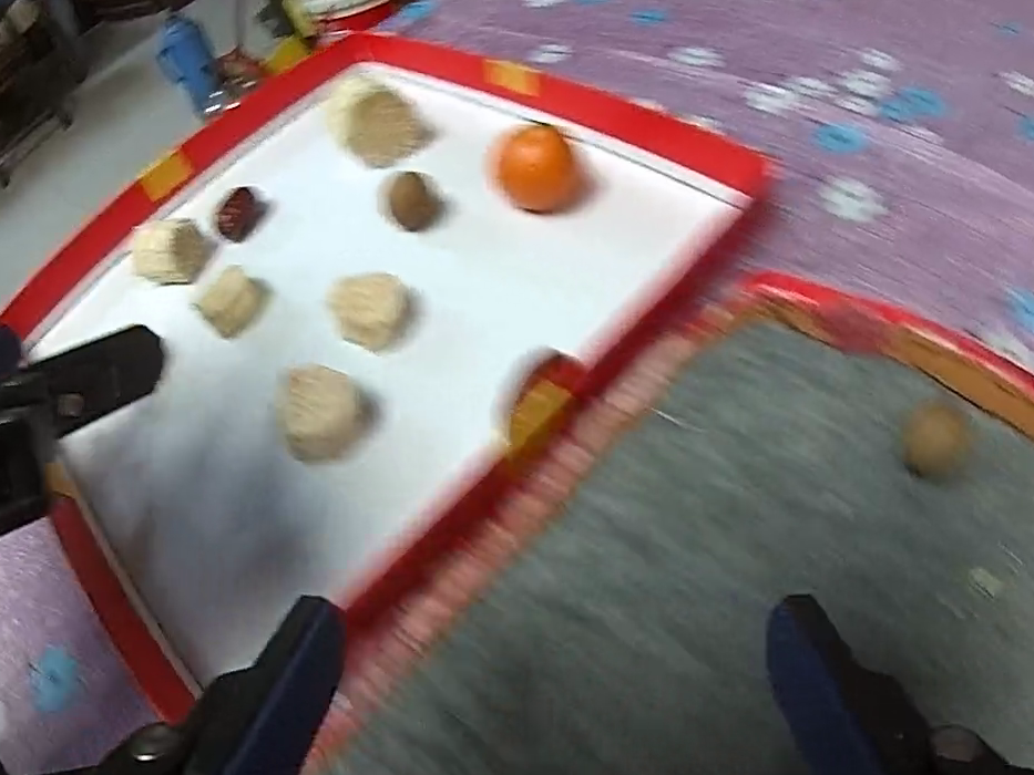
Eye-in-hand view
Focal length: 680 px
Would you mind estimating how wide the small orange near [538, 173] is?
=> About 3.0 centimetres.
